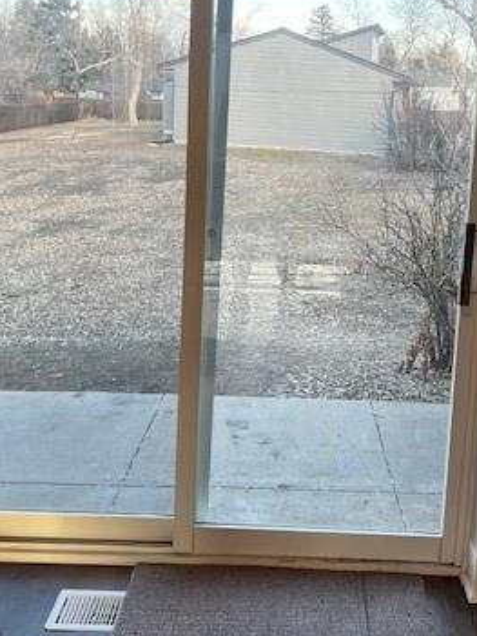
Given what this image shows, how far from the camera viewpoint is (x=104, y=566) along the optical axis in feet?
8.65

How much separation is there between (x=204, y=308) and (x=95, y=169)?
0.56 m

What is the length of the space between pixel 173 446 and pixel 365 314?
0.78 meters

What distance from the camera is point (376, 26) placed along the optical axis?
86.1 inches

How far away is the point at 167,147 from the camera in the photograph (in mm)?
2356

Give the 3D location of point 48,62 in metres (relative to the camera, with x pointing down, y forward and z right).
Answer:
(-0.79, 2.32, -0.59)

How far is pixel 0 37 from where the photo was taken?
91.2 inches

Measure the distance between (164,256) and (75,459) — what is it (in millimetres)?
770

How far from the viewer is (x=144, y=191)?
94.6 inches

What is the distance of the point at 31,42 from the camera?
2306 millimetres

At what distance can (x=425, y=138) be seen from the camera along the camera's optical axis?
7.44 feet

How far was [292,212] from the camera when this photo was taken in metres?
2.37

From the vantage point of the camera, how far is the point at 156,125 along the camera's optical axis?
233 cm

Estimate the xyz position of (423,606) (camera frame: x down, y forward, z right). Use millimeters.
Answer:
(889, 2425, 581)

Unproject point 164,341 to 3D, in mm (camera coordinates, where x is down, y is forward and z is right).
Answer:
(71, 2526, -239)

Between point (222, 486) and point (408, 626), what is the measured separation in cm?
72

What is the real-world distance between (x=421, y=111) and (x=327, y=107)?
30cm

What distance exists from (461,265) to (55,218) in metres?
1.31
